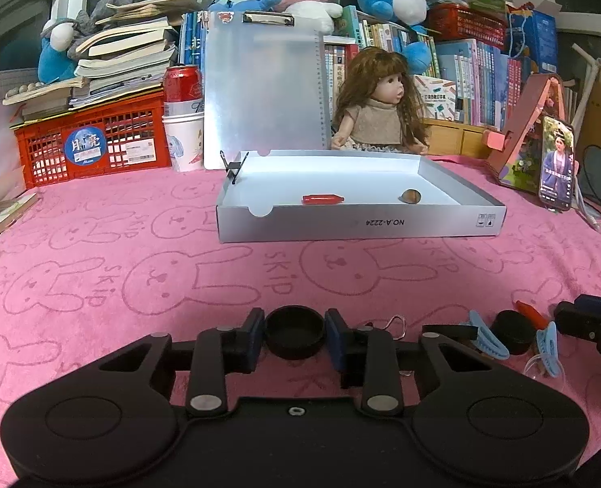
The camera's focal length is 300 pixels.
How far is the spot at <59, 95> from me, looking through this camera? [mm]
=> 385 millimetres.
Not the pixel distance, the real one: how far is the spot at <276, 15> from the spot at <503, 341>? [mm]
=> 606 millimetres.
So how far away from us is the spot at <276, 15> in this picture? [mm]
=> 453 millimetres.
